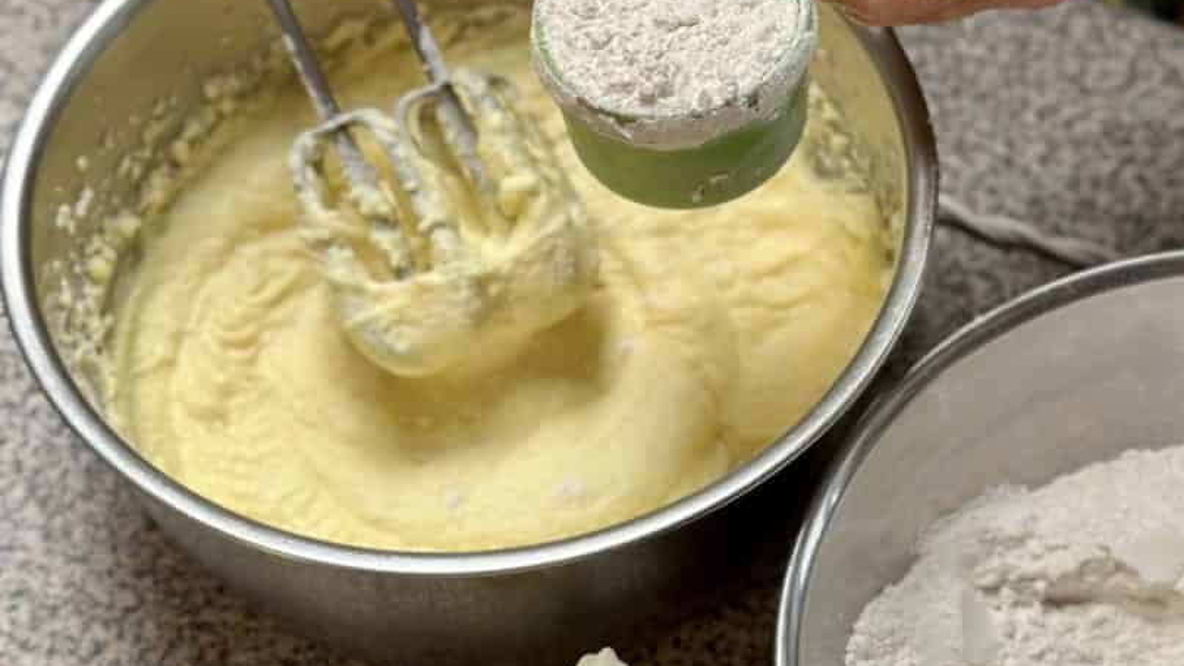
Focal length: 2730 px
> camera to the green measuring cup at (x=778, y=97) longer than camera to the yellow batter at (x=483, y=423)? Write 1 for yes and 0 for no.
0
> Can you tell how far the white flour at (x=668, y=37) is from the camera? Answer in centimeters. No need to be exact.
68
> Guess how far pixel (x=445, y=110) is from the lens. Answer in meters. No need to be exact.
0.79
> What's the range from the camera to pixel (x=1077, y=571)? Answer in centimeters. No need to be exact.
74
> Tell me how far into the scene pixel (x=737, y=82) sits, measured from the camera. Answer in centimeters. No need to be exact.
67
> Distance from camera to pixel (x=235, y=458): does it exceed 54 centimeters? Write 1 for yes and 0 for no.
1
